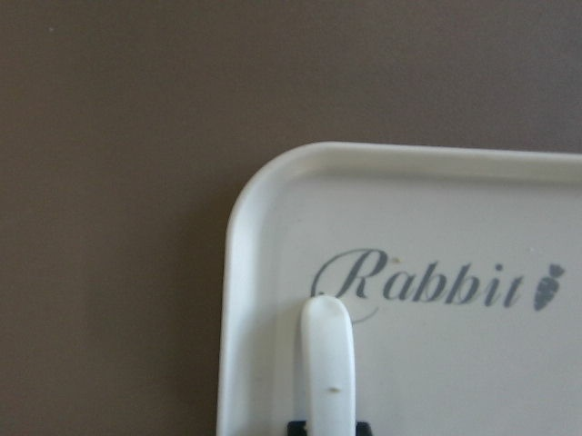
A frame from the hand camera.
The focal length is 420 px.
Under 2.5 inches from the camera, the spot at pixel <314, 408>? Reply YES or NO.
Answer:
NO
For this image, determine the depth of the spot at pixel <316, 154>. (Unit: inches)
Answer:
5.6
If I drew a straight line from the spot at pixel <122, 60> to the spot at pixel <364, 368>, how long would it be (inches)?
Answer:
5.7
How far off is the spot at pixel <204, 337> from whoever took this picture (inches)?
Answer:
6.2
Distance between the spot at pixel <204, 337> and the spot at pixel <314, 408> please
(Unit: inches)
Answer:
1.9
